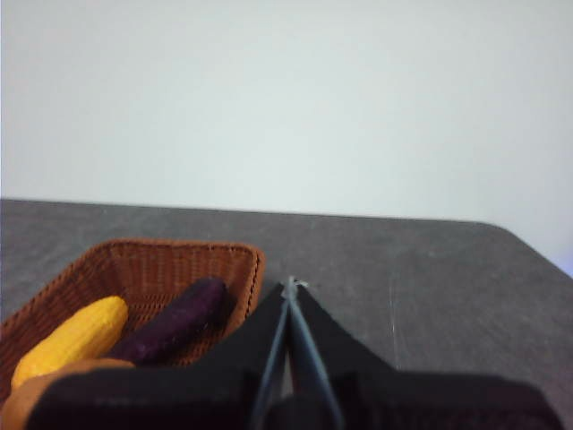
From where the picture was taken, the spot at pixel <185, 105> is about 69 centimeters away.
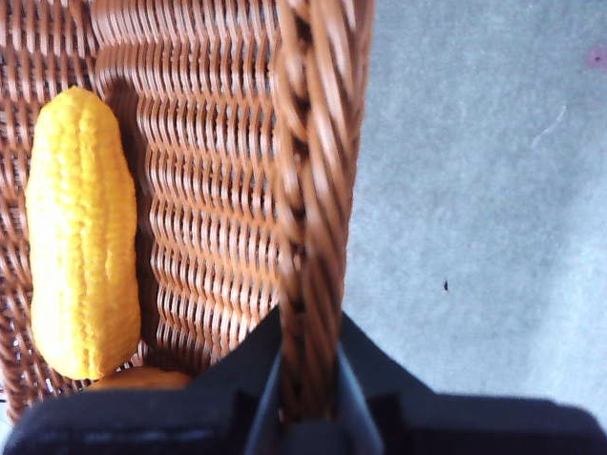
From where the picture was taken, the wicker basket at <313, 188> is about 9 centimeters away.
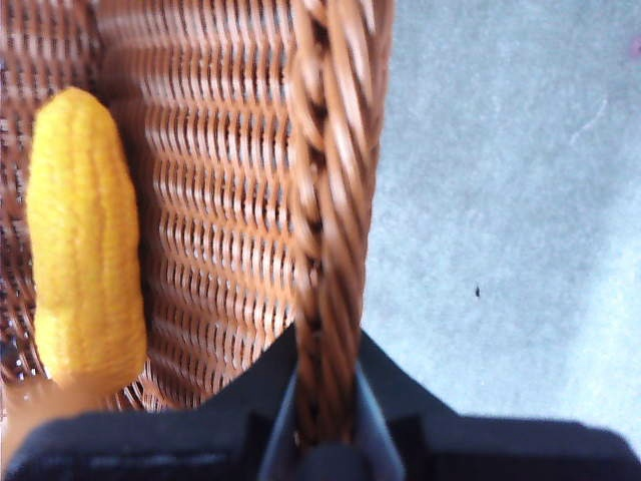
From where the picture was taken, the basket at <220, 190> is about 17 centimeters away.
